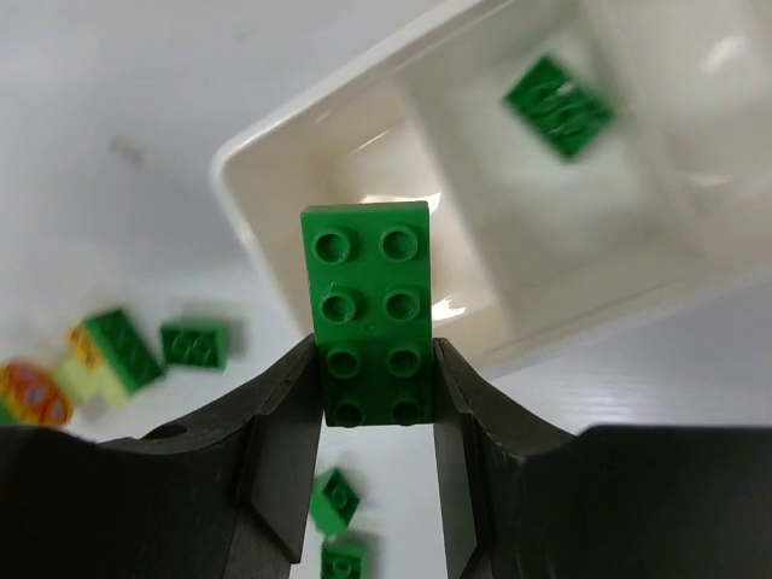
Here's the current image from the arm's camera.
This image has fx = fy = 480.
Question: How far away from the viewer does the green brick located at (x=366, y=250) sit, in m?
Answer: 0.12

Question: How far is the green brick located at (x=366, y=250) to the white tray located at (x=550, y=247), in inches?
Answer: 7

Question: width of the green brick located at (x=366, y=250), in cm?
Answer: 3

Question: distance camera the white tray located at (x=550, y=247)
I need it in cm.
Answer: 27

